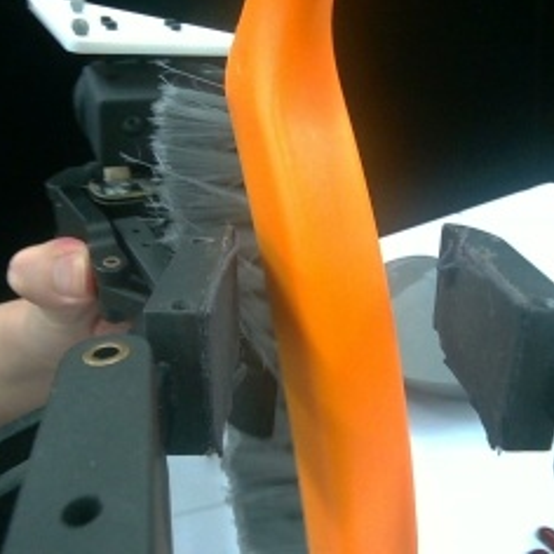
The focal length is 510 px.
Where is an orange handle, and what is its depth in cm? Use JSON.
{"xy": [322, 282], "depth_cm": 9.2}
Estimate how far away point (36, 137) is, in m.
0.946
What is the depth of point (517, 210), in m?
0.539
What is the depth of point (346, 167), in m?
0.088
